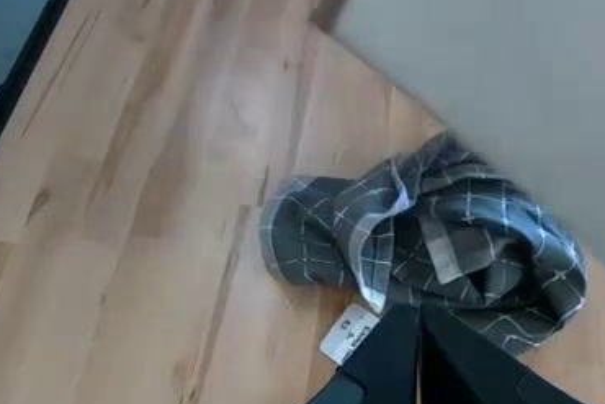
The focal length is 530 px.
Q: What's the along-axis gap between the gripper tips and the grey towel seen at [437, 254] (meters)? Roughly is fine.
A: About 0.31 meters.
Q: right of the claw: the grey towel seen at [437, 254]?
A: Yes.
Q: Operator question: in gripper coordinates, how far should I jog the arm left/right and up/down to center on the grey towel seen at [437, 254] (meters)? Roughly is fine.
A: Right by 0.05 meters, then down by 0.11 meters.
